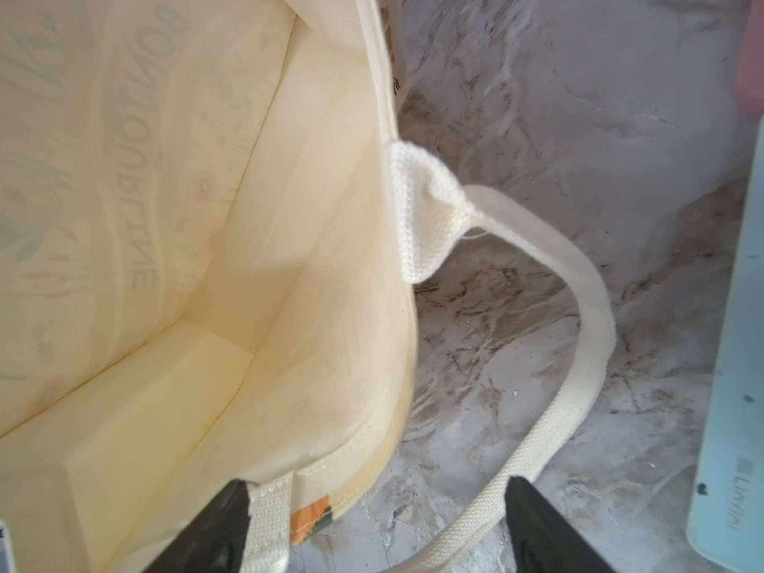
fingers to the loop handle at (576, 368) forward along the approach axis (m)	0.108
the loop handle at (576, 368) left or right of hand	right
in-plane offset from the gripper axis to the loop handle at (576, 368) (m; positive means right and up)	0.120, -0.038
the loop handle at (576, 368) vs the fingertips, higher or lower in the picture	higher
